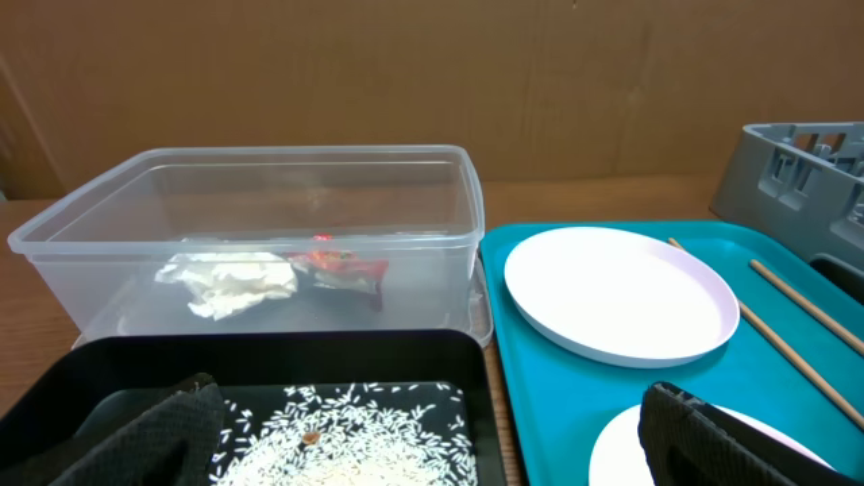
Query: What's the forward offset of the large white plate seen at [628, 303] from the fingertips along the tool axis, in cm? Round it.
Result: 24 cm.
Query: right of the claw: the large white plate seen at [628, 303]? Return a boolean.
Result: True
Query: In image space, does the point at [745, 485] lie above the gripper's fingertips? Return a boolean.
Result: False.
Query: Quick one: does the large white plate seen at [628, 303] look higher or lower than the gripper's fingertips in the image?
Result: Higher.
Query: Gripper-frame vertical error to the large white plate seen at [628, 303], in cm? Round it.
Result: Down: 14 cm.
